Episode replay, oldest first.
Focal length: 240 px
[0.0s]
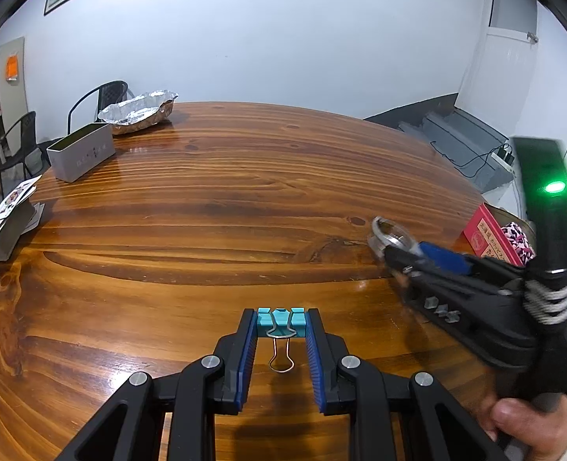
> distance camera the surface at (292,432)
0.106 m
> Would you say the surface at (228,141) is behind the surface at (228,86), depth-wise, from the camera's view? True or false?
false
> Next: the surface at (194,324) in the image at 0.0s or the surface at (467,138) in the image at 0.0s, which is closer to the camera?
the surface at (194,324) in the image at 0.0s
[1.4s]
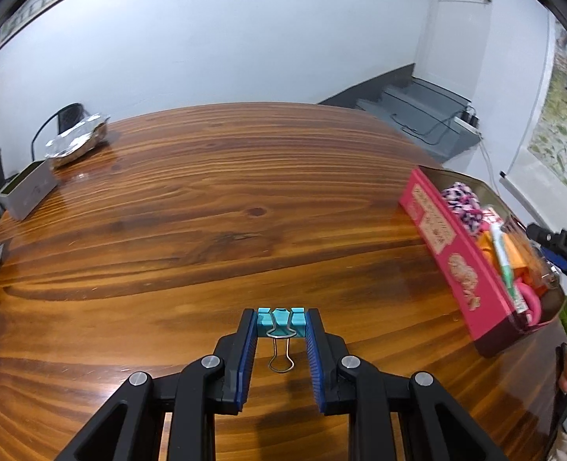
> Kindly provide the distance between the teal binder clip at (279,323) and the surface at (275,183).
0.224 m
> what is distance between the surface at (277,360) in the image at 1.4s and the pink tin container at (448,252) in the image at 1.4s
0.200 m
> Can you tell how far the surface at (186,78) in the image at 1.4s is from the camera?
1.397 m
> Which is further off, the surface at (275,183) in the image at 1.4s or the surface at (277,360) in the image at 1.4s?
the surface at (275,183) in the image at 1.4s
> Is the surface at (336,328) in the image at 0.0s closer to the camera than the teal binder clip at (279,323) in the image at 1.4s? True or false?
false
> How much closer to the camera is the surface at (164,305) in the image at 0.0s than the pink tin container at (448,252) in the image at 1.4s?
0.053 m
